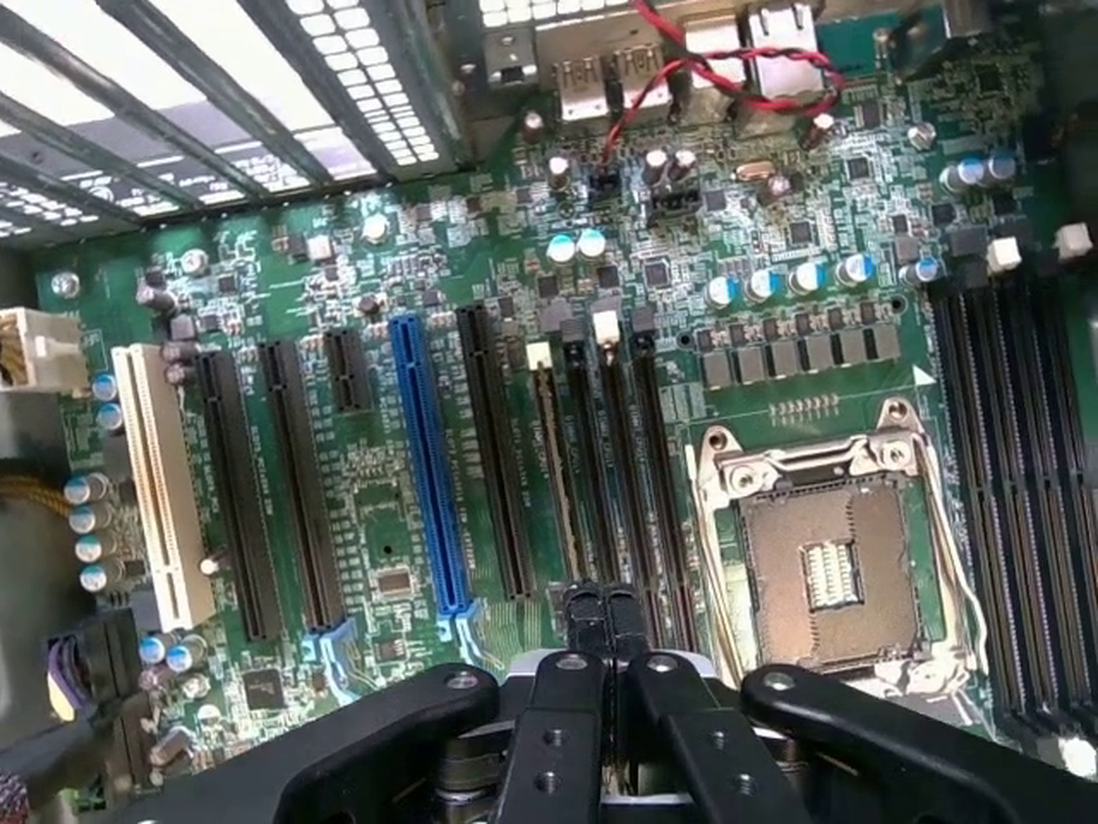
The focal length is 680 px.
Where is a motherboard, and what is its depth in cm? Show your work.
Pixel: (383, 416)
Endpoints: (65, 429), (959, 375)
Size in pixels = sqrt((959 - 65)**2 + (429 - 375)**2) = 896 px
Real size ~ 27.9 cm
Depth = focal length * real size / size in pixels = 680 * 27.9 / 896 = 21.2 cm
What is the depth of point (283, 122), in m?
0.164
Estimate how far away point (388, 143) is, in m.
0.179
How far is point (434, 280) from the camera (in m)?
0.210
